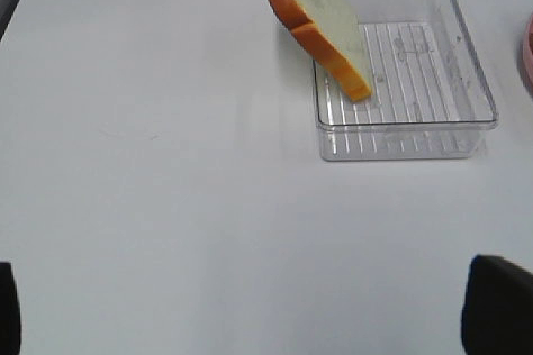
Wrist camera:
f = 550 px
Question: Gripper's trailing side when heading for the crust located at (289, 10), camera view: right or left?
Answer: left

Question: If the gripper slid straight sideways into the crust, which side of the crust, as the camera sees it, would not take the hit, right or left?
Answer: right

